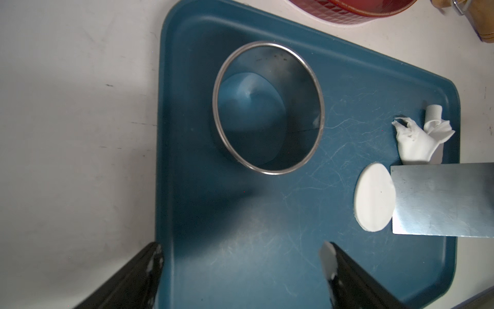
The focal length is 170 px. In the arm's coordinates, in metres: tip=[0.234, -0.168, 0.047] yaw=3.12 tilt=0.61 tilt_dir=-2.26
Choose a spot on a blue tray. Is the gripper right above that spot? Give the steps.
Blue tray: pixel (244, 225)
Where the gripper would land: (225, 224)
Error right in the picture ≈ 0.015 m
Error up in the picture ≈ -0.003 m
Picture right, in the arm's axes = (cos(yaw), sin(yaw)) = (cos(3.12), sin(3.12)) = (-1.000, 0.022)
Picture up, in the arm's axes = (-sin(yaw), cos(yaw)) = (-0.022, -1.000)
Move = error right · picture right + error up · picture up = 0.015 · (-1.000, 0.022) + (-0.003) · (-0.022, -1.000) = (-0.015, 0.003) m
New position = tip + move = (0.234, -0.168) + (-0.015, 0.003) = (0.219, -0.165) m
Length of the move = √((-0.015)² + 0.003²) = 0.015 m
Lined up (within 0.02 m)? 0.015 < 0.02, so yes
